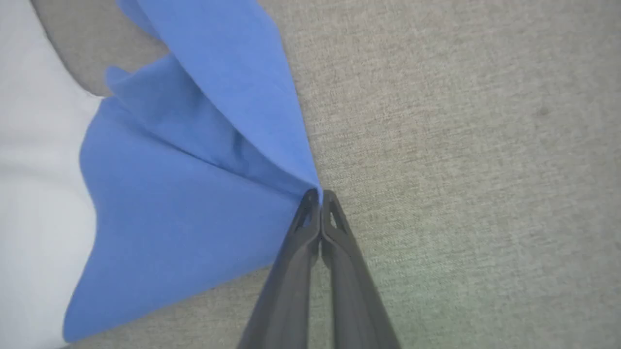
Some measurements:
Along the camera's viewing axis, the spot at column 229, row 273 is 114 mm out.
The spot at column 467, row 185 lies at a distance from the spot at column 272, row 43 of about 109 mm.
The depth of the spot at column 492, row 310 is 96 mm.
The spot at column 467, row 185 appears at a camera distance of 100 mm.
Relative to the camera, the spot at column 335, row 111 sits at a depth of 110 mm.
